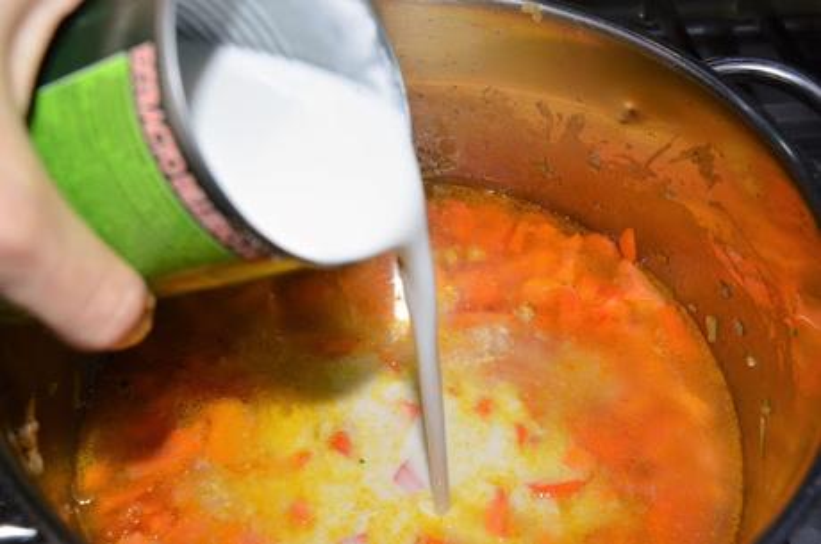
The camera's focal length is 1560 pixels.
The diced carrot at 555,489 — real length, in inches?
~0.8 inches

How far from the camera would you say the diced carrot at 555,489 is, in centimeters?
~59.8 centimeters

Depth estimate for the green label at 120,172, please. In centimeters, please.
~40.8 centimeters

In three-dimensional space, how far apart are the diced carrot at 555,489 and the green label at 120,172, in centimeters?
~25.6 centimeters

